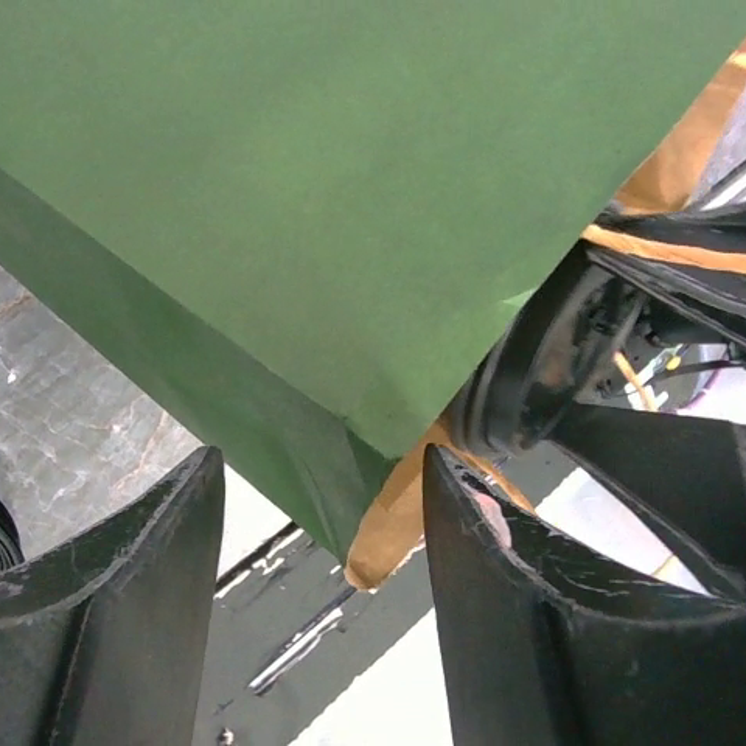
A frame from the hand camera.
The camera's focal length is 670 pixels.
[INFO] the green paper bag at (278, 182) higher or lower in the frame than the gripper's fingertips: higher
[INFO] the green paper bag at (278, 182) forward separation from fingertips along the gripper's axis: 5.5cm
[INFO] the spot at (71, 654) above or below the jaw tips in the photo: below
